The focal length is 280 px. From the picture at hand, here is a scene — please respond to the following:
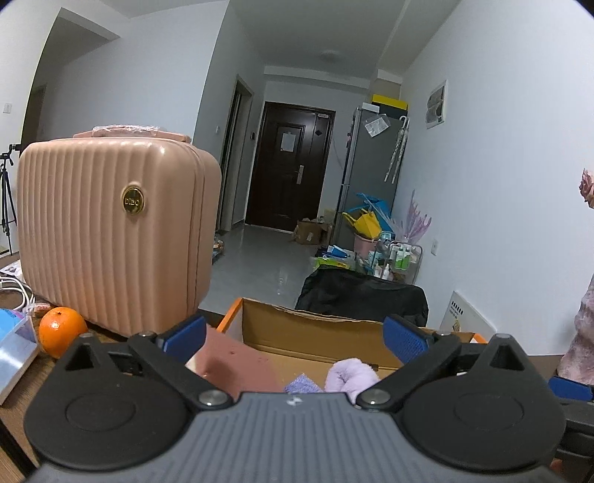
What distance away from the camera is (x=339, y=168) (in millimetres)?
4451

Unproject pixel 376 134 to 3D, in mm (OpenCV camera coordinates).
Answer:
(826, -1170, 2601)

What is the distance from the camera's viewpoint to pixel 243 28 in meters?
2.492

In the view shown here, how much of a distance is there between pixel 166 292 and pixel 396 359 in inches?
11.72

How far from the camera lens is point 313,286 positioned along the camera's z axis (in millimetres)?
1069

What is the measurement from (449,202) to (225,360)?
5.525ft

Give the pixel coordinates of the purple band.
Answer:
[351,373]

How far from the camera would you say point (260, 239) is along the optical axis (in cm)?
397.6

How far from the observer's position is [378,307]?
101.8cm

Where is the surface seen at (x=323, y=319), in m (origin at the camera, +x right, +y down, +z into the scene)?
(0.034, 0.085, 0.328)

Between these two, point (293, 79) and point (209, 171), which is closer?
point (209, 171)

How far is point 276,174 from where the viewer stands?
4.548m

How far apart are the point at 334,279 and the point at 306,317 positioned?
77.0cm

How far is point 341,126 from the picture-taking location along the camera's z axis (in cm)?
425.3

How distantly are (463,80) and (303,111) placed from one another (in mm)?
3328

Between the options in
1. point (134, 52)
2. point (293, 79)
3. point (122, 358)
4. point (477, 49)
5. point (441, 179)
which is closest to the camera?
point (122, 358)

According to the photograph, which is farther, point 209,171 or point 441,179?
point 441,179

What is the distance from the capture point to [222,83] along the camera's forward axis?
2.552 m
